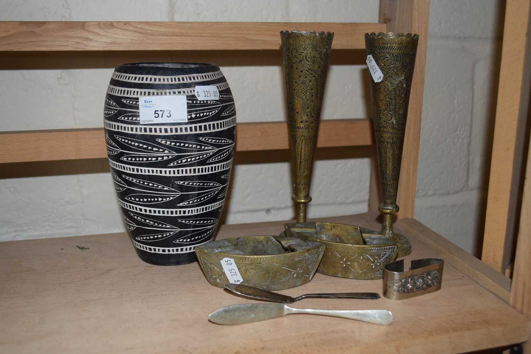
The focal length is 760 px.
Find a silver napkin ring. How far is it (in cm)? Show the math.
Pixel: (412, 278)
Edges: (383, 286), (441, 270)
Apparent span = sqrt((441 - 383)**2 + (286 - 270)**2) = 60 px
Actual span ~ 5.2 cm
Depth = focal length * actual span / apparent span = 760 * 5.2 / 60 = 65.9 cm
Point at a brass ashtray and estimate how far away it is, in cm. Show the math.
Pixel: (260, 261)
Edges: (199, 261), (319, 260)
Apparent span = sqrt((319 - 199)**2 + (261 - 260)**2) = 120 px
Actual span ~ 10.3 cm
Depth = focal length * actual span / apparent span = 760 * 10.3 / 120 = 65.2 cm
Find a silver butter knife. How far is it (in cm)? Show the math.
Pixel: (284, 310)
Edges: (211, 313), (391, 314)
Apparent span = sqrt((391 - 211)**2 + (314 - 313)**2) = 180 px
Actual span ~ 14.6 cm
Depth = focal length * actual span / apparent span = 760 * 14.6 / 180 = 61.6 cm
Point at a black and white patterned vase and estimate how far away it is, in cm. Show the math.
Pixel: (170, 155)
Edges: (167, 64), (172, 264)
Apparent span = sqrt((172 - 167)**2 + (264 - 64)**2) = 200 px
Actual span ~ 17.7 cm
Depth = focal length * actual span / apparent span = 760 * 17.7 / 200 = 67.3 cm
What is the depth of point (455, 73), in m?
0.933
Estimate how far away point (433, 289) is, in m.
0.667
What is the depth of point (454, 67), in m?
0.930
